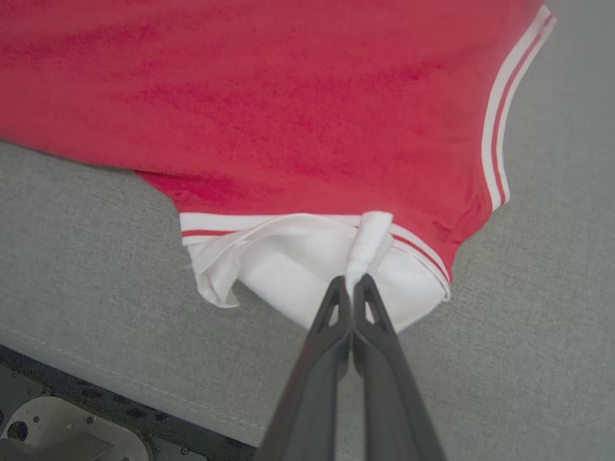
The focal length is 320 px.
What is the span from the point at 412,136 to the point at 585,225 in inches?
5.18

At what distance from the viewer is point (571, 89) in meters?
0.21

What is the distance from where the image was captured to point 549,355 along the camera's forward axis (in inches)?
6.80

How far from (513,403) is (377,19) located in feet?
0.86

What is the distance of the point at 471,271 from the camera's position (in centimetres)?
18.3

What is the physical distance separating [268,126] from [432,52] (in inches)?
4.66

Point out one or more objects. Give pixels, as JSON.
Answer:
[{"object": "white sleeve", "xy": [296, 269]}]

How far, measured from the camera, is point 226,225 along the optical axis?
17.9 centimetres

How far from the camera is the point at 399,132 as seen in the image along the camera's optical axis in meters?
0.20

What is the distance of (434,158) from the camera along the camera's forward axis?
0.624 feet

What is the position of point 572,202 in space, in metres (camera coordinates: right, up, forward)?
(0.177, 0.020, 0.191)

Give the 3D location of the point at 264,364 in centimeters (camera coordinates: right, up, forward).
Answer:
(-2.4, -7.7, 18.0)

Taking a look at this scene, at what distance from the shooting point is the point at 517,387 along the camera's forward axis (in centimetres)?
17.1

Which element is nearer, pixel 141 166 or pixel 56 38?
pixel 141 166

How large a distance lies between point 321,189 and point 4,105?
202mm

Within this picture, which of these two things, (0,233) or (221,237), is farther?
(0,233)

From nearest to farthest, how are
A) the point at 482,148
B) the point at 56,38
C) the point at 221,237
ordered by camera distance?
the point at 221,237
the point at 482,148
the point at 56,38

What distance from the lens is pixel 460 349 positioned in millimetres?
176
